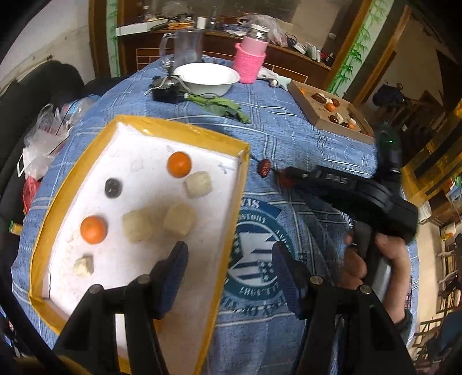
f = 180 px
Pretend the robot grabs the dark fruit at [263, 167] and brings it to the pale beige cube at [180, 219]. Does the gripper carry it left or right in the frame?
a. left
b. right
a
In terms of width, is the pale beige cube at [180, 219] larger than 70 millimetres?
a. No
b. Yes
a
If the pink knitted cup at [247, 64] marks the destination, how far should the white bowl at [210, 78] travel left/right, up/down and forward/back as the camera sees it?
a. left by 93 millimetres, down by 59 millimetres, forward by 5 millimetres
b. left by 93 millimetres, up by 59 millimetres, forward by 5 millimetres
c. right by 93 millimetres, down by 59 millimetres, forward by 5 millimetres
d. right by 93 millimetres, up by 59 millimetres, forward by 5 millimetres
d
hey, quick one: if someone slid the pale beige cube at [180, 219] over to the pink knitted cup, would it be getting closer to the camera or farther from it?
a. farther
b. closer
a
On the screen, to get to the pale beige cube at [180, 219], which vertical direction does the pink knitted cup need to take?
a. down
b. up
a
Picture-wise, is the white bowl at [210, 78] up or down from the dark fruit at [263, 167]?
a. down
b. up
b
